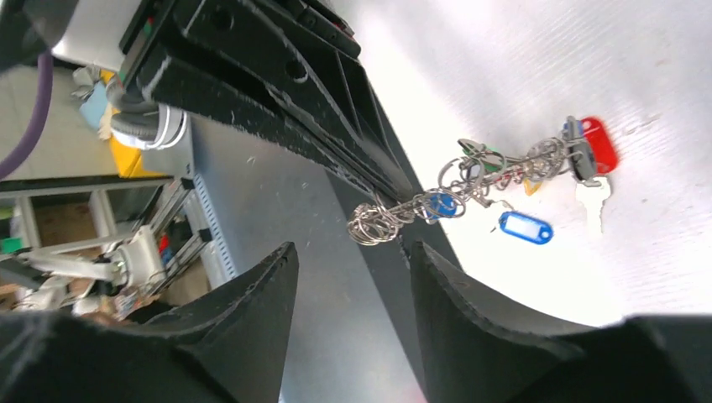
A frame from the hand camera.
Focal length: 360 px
Input: Turn the image upside down: which of the blue-tagged key located at [520, 226] or the red-tagged key located at [594, 129] would now appear higher?
[A] the red-tagged key [B] the blue-tagged key
Output: B
Input: Would the red-tagged key located at [594, 129] be on the left or right hand side of a person facing the camera head-on?
[A] left [B] right
Output: A
